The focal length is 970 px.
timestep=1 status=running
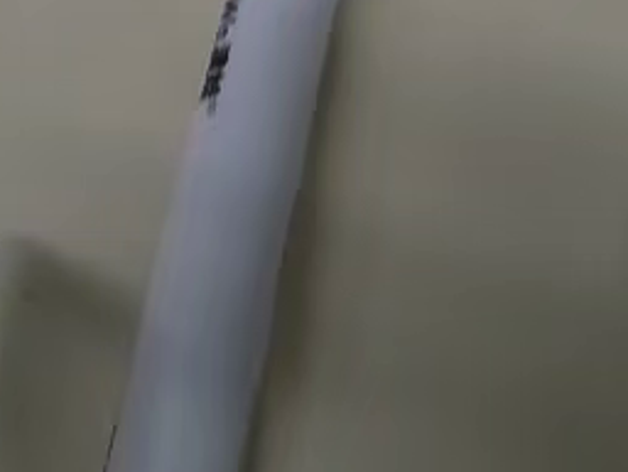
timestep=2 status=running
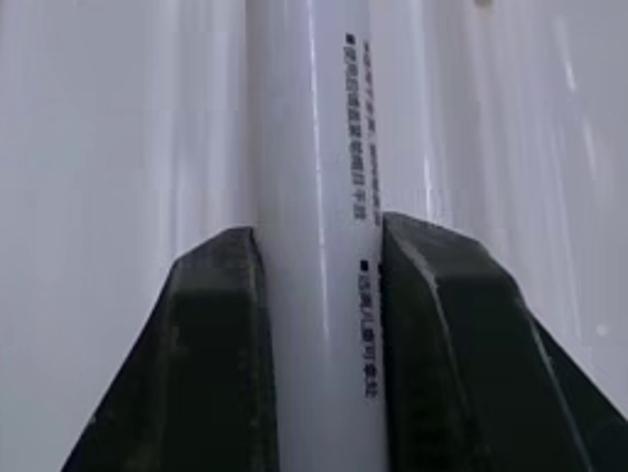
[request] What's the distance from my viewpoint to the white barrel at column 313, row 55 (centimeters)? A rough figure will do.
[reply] 9 cm
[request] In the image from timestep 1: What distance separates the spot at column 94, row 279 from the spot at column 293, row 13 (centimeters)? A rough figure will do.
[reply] 4 cm
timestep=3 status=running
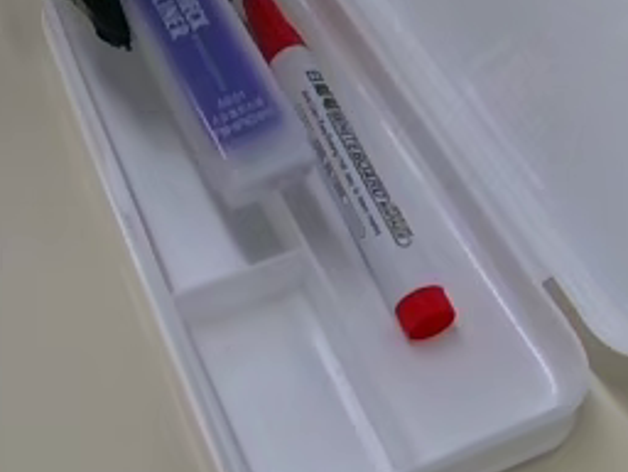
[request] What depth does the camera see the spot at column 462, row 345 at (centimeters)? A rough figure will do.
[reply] 25 cm
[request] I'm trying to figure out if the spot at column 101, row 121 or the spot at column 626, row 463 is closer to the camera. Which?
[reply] The spot at column 626, row 463
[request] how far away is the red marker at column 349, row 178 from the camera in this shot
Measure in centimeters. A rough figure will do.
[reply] 27 cm
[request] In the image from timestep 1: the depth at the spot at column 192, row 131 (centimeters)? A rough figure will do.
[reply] 11 cm
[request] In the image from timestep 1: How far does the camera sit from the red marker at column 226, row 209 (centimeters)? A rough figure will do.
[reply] 11 cm
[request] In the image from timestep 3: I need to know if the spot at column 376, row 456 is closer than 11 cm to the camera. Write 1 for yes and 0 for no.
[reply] 0
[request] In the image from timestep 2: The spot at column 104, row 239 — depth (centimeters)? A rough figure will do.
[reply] 16 cm
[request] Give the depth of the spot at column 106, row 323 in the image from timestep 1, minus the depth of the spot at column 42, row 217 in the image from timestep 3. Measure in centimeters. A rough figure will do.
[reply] -15 cm
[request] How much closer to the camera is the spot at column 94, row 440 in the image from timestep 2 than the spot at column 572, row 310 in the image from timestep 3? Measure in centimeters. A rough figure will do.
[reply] 19 cm
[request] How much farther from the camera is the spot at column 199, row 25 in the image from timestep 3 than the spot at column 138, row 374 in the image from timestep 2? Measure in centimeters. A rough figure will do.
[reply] 18 cm
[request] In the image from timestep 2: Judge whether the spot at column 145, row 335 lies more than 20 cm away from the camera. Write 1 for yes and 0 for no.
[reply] 0
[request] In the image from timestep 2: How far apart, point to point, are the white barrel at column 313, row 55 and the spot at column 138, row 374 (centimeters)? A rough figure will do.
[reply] 4 cm
